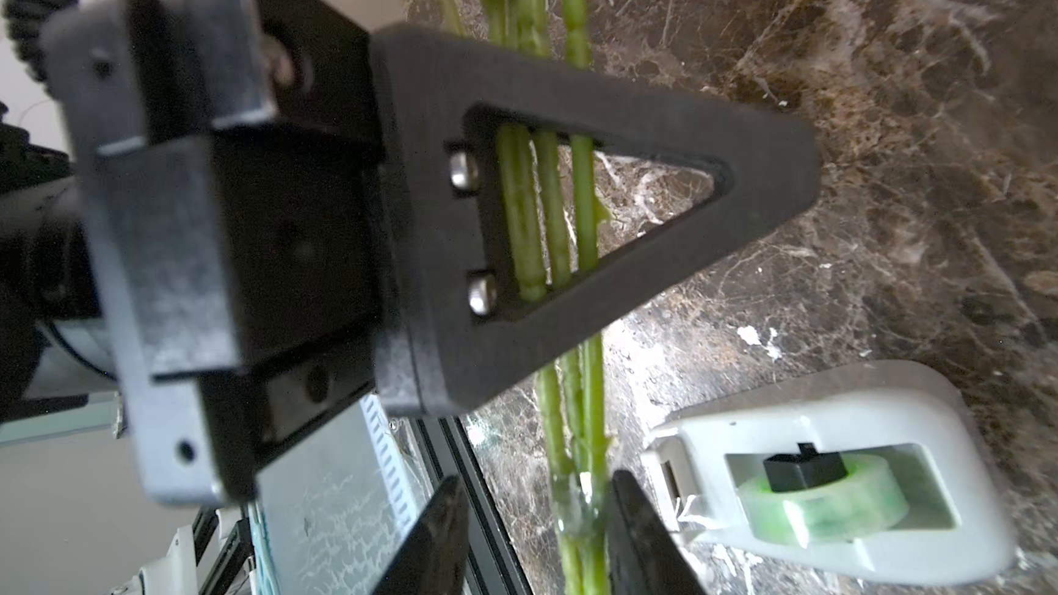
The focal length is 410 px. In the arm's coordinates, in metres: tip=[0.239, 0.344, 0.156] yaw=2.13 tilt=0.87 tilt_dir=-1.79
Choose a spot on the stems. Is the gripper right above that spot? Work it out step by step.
Stems: at (579, 391)
Where the gripper would land: (543, 492)
Error right in the image ≈ 0.010 m
Error up in the image ≈ 0.023 m
Image right, in the arm's axes = (cos(yaw), sin(yaw)) = (cos(2.13), sin(2.13)) = (-0.531, 0.848)
Image up, in the arm's axes = (-sin(yaw), cos(yaw)) = (-0.848, -0.531)
Move = error right × image right + error up × image up = 0.010 × (-0.531, 0.848) + 0.023 × (-0.848, -0.531) = (-0.025, -0.004) m
Target = tip + move = (0.239, 0.344) + (-0.025, -0.004) = (0.214, 0.340) m
Length of the move = √((-0.025)² + (-0.004)²) = 0.025 m
Lined up (within 0.02 m)? 0.025 ≥ 0.02, so no
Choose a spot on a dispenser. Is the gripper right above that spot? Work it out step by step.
Dispenser: at (839, 468)
Where the gripper would land: (543, 492)
Error right in the image ≈ 0.049 m
Error up in the image ≈ -0.009 m (as if seen from straight overhead; perspective puts the point's pixel above the landing spot)
Image right, in the arm's axes = (cos(yaw), sin(yaw)) = (cos(2.13), sin(2.13)) = (-0.531, 0.848)
Image up, in the arm's axes = (-sin(yaw), cos(yaw)) = (-0.848, -0.531)
Move = error right × image right + error up × image up = 0.049 × (-0.531, 0.848) + (-0.009) × (-0.848, -0.531) = (-0.018, 0.046) m
Target = tip + move = (0.239, 0.344) + (-0.018, 0.046) = (0.221, 0.390) m
Length of the move = √((-0.018)² + 0.046²) = 0.049 m
Lined up (within 0.02 m)? 0.049 ≥ 0.02, so no
